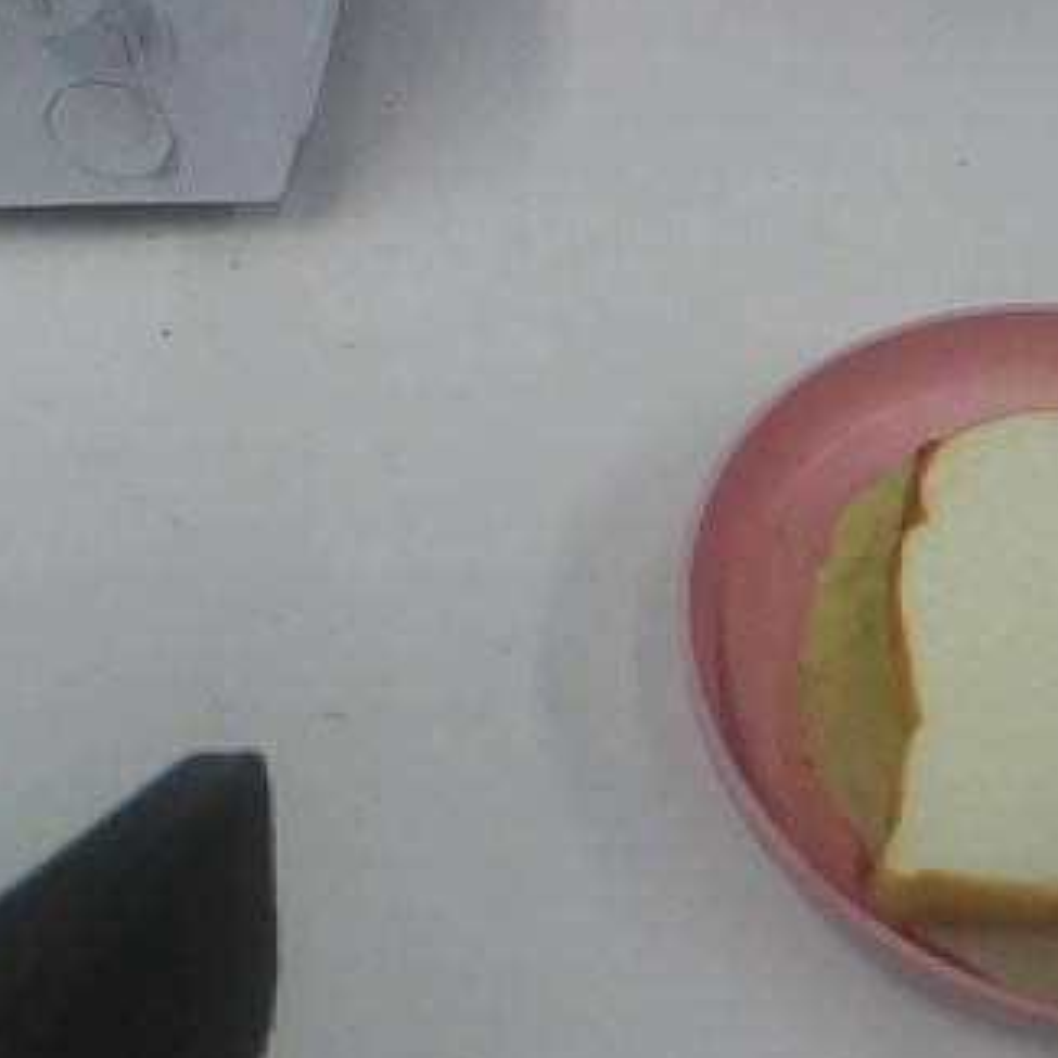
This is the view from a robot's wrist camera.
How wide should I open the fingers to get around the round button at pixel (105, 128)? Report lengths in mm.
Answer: 35 mm
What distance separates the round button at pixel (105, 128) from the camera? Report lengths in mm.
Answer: 491 mm
